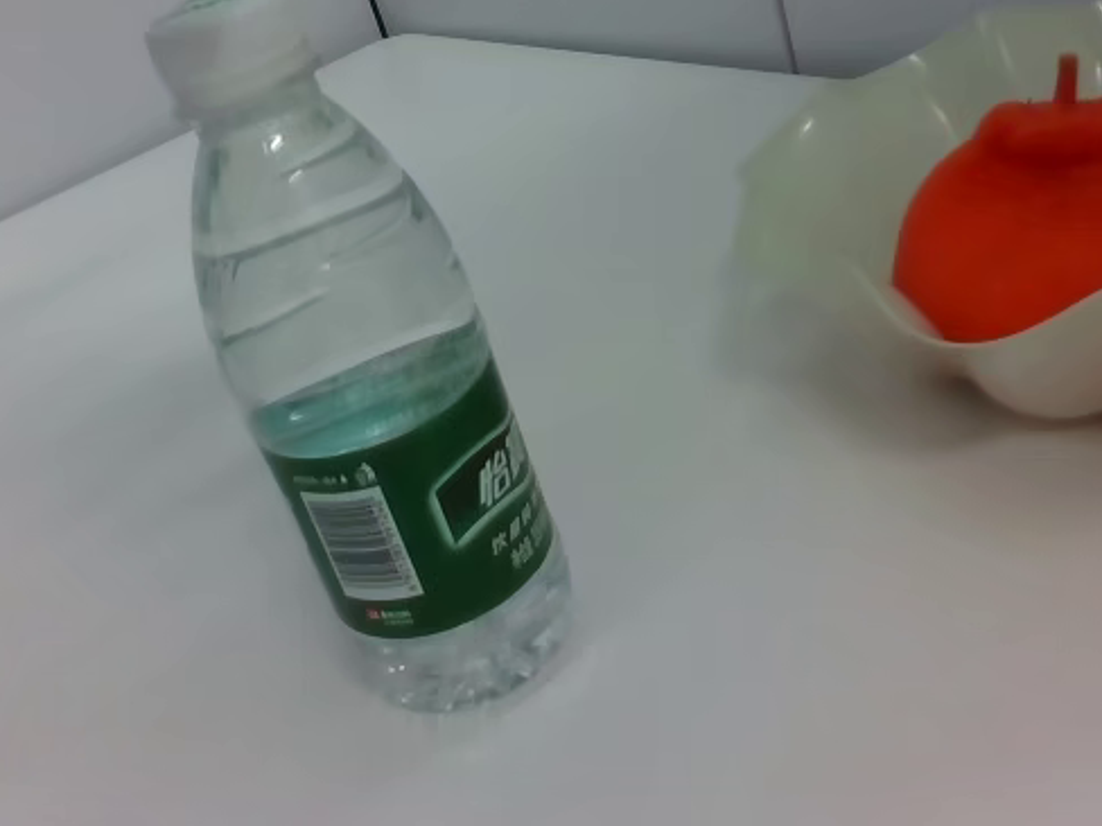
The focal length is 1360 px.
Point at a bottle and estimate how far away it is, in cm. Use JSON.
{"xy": [342, 317], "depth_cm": 29.6}
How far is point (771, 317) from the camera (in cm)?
45.8
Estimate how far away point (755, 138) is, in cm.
59.5
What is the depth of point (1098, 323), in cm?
31.0
